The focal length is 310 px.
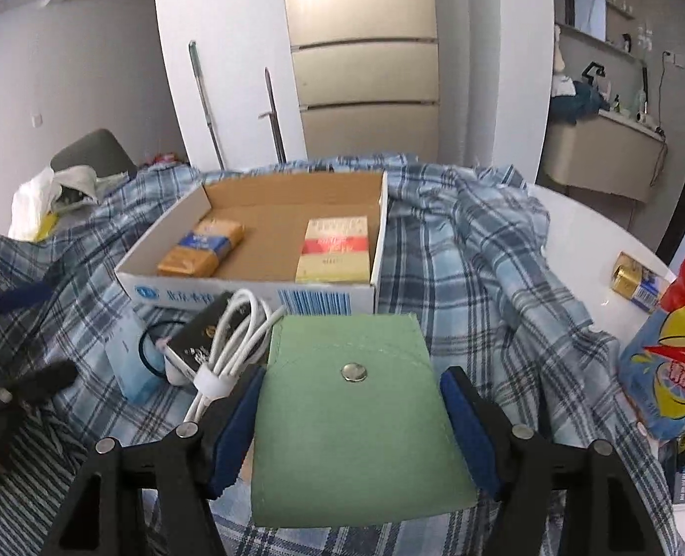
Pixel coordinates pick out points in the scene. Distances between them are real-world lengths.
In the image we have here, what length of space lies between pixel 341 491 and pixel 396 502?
1.6 cm

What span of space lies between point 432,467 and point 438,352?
124 mm

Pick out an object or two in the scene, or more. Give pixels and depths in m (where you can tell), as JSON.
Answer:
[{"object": "cardboard box", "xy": [253, 244], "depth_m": 0.307}, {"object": "gold pack", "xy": [638, 282]}, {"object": "green cloth pouch", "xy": [353, 430], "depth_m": 0.089}]

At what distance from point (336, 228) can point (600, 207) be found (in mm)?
2210

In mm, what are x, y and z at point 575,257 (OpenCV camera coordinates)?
(250, -25, 258)

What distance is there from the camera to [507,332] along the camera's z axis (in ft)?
0.610

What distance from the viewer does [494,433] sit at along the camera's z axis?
0.067m

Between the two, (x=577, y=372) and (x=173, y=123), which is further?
(x=173, y=123)

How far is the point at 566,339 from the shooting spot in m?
0.146

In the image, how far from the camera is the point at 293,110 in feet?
4.862

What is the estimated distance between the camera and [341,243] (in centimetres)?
25.4

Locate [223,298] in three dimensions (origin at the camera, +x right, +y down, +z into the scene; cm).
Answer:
(-8.3, 1.4, 20.0)

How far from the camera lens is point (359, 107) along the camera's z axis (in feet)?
3.298

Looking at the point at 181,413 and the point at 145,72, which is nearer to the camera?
the point at 181,413

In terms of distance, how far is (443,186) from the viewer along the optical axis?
33.1 cm

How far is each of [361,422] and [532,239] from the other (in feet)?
0.694

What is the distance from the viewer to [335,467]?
7.8 centimetres

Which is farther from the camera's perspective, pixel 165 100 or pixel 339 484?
pixel 165 100
